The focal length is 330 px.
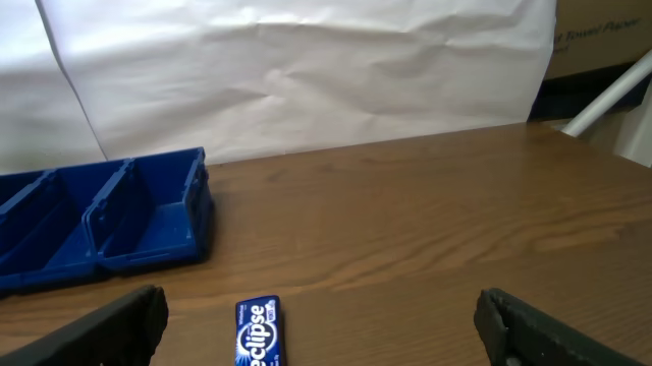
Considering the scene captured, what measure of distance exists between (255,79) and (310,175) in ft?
0.587

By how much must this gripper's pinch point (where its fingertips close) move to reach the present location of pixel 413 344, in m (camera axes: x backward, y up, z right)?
(-0.170, -0.098, 0.072)

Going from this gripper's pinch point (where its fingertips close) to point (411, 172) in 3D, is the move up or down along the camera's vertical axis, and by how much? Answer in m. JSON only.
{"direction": "up", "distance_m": 0.053}

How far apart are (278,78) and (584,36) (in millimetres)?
618

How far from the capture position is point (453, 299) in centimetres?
30.6

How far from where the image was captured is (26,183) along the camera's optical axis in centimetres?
44.1

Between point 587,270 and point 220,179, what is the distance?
49.7 cm

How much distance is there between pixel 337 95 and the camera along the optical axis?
580 mm

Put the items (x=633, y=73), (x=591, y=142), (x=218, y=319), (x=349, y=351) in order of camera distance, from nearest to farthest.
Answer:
(x=349, y=351)
(x=218, y=319)
(x=633, y=73)
(x=591, y=142)

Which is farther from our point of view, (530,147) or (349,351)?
(530,147)

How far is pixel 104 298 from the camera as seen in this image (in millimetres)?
338

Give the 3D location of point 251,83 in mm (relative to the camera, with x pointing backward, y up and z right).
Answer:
(-541, 167, -119)

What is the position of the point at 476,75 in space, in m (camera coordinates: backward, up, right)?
(-0.608, 0.203, 0.279)

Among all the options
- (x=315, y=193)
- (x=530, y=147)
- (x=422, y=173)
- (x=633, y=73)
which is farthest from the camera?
(x=633, y=73)

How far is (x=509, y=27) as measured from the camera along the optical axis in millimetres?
571

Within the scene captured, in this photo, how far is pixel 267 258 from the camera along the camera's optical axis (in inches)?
14.78

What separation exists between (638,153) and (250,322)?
105.2 centimetres

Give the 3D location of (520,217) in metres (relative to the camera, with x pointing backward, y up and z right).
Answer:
(-0.406, -0.038, 0.240)

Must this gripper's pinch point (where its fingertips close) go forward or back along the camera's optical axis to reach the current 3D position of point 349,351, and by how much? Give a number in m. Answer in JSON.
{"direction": "forward", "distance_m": 0.169}

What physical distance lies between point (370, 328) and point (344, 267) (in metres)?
0.078

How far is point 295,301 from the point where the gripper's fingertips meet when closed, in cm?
23.4

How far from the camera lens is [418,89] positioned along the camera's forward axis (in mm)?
603

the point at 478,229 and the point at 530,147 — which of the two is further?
the point at 530,147

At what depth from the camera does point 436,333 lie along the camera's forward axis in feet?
0.907

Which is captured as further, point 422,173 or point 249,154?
point 249,154

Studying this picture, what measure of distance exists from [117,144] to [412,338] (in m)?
0.540

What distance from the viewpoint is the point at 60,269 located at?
33.7 cm
